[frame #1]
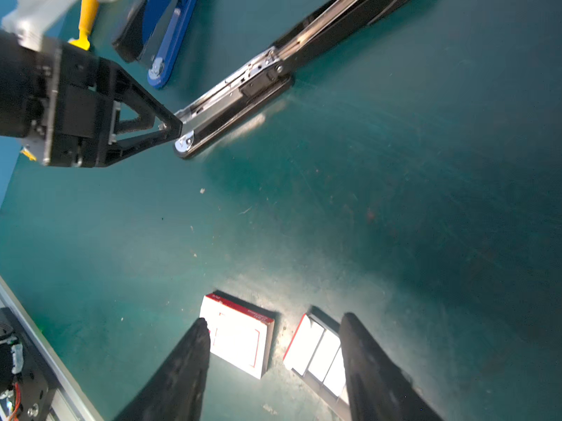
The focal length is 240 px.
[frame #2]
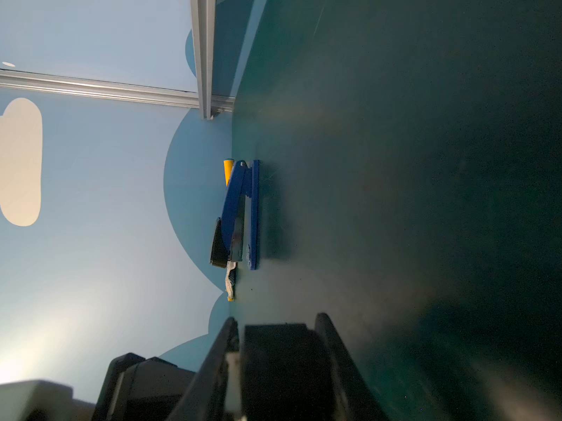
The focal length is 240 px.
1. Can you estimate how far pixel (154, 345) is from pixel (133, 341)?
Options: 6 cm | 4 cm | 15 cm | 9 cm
6 cm
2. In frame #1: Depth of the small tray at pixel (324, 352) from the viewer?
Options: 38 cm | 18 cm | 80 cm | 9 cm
18 cm
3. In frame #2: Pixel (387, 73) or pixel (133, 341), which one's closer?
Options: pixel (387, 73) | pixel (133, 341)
pixel (387, 73)
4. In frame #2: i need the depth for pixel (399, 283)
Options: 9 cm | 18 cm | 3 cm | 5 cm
9 cm
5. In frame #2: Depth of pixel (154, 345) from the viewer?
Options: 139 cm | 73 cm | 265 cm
73 cm
